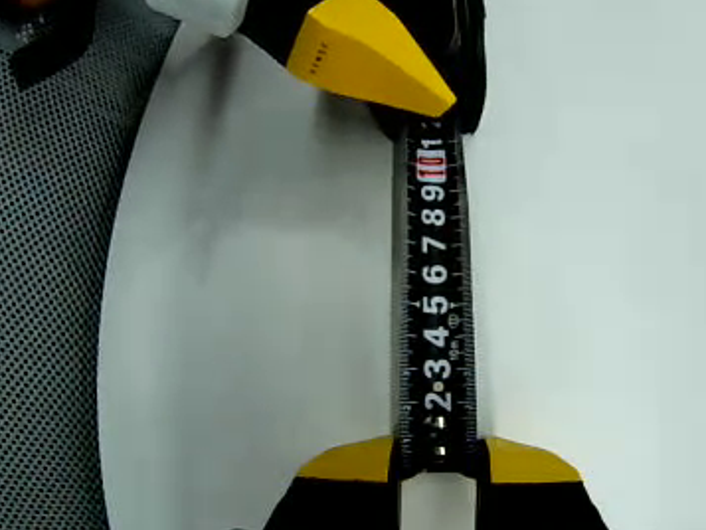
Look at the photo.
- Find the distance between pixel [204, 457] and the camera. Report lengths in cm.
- It's 14.7 centimetres away.
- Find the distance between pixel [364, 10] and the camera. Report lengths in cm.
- It's 9.7 centimetres away.
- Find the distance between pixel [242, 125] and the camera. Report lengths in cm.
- It's 18.5 centimetres away.
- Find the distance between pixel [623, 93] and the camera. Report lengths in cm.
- It's 14.2 centimetres away.
